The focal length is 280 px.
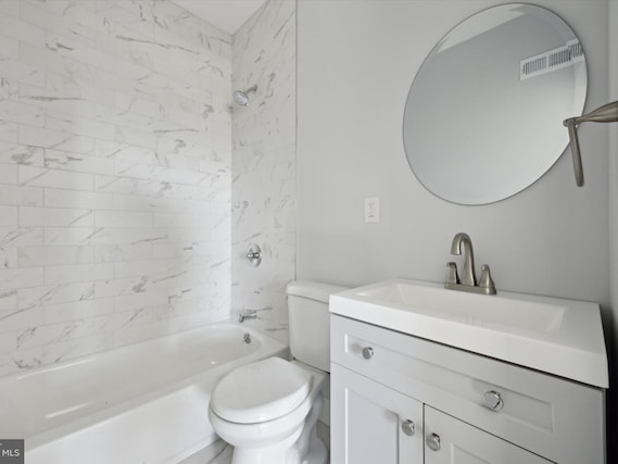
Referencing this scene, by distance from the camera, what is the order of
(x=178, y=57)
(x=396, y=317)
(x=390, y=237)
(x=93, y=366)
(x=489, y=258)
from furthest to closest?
(x=178, y=57), (x=93, y=366), (x=390, y=237), (x=489, y=258), (x=396, y=317)

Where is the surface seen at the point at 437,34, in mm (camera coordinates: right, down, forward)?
(531, -826, 1179)

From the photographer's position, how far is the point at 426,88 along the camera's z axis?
1210mm

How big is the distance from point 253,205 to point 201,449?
4.86 ft

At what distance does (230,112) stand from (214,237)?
106cm

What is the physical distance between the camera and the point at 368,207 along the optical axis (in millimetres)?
1410

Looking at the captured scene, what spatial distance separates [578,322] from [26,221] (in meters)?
2.29

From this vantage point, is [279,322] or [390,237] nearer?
[390,237]

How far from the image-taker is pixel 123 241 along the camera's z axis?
1755 millimetres

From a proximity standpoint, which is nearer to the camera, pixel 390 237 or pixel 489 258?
pixel 489 258

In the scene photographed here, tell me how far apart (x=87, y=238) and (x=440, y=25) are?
214 cm

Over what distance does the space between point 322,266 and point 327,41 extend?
4.25 ft

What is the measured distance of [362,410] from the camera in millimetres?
872

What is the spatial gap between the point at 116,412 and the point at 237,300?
1187 millimetres

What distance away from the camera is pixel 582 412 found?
1.73 ft

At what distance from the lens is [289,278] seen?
182 cm

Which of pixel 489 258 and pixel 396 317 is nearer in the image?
pixel 396 317

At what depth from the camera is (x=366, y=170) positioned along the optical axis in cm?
142

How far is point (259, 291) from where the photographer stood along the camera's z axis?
204cm

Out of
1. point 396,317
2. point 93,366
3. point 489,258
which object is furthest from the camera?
point 93,366

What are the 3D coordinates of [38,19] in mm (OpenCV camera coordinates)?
(-1484, -1167, 1442)

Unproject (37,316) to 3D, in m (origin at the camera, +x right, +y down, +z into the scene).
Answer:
(-1.49, 0.46, 1.45)

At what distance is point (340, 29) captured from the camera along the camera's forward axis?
1.52 m
